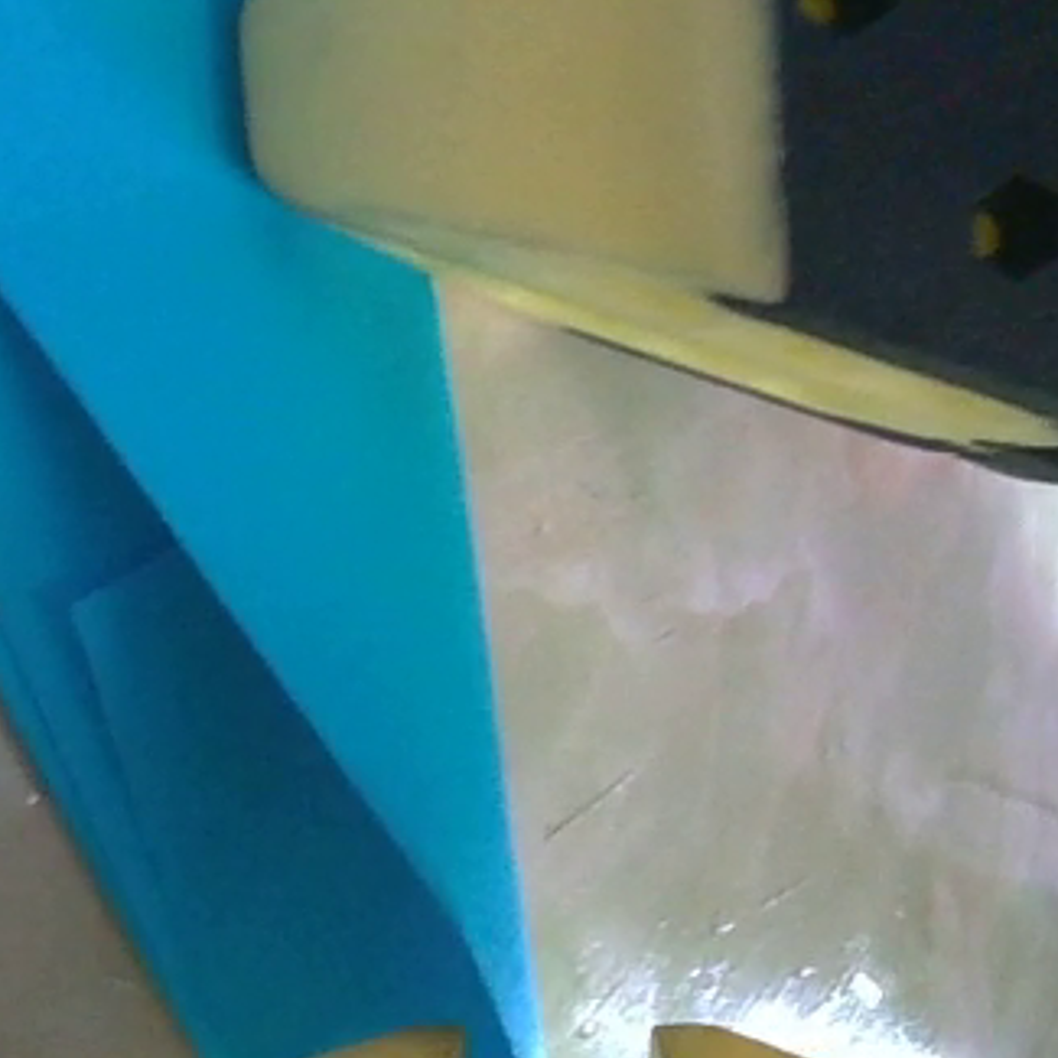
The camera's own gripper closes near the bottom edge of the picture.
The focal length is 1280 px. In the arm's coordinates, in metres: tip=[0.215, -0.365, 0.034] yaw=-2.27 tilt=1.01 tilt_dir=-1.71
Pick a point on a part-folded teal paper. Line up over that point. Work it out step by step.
Part-folded teal paper: at (177, 398)
Where the gripper would land: (390, 960)
Error right in the image ≈ -0.021 m
Error up in the image ≈ 0.044 m
Image right, in the arm's axes = (cos(yaw), sin(yaw)) = (cos(-2.27), sin(-2.27)) = (-0.644, -0.765)
Image up, in the arm's axes = (-sin(yaw), cos(yaw)) = (0.765, -0.644)
Move = error right · image right + error up · image up = -0.021 · (-0.644, -0.765) + 0.044 · (0.765, -0.644) = (0.047, -0.012) m
Target = tip + move = (0.215, -0.365) + (0.047, -0.012) = (0.262, -0.377) m
Distance to move = √(0.047² + (-0.012)²) = 0.049 m
Lined up before the move (within 0.02 m)? 0.049 ≥ 0.02, so no
